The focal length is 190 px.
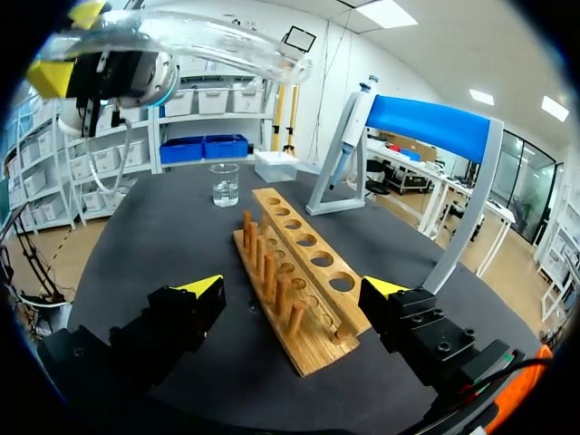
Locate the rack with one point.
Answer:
(294, 263)

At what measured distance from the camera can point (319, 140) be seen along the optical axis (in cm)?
265.4

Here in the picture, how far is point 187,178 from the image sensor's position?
545 mm

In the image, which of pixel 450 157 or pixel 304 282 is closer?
pixel 304 282

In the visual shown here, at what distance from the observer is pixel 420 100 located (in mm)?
3118

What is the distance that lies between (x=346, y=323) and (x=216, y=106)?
175.6 cm

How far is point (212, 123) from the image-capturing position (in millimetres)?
1928

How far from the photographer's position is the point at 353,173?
288.0 cm

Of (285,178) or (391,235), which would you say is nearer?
(391,235)

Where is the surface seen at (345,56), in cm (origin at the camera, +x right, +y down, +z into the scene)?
(77.9, -233.3, 210.6)

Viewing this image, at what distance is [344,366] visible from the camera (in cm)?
14.1

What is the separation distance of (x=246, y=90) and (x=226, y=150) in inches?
23.10

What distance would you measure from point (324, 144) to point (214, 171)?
8.554ft

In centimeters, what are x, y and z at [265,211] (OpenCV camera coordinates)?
(-3.5, 0.0, 23.9)

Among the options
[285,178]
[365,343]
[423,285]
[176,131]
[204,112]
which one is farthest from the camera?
[176,131]

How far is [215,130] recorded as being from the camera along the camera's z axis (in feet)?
6.51

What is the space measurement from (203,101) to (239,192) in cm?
136.2

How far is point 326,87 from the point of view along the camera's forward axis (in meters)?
2.28

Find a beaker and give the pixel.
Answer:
(225,184)

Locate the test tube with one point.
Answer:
[208,35]
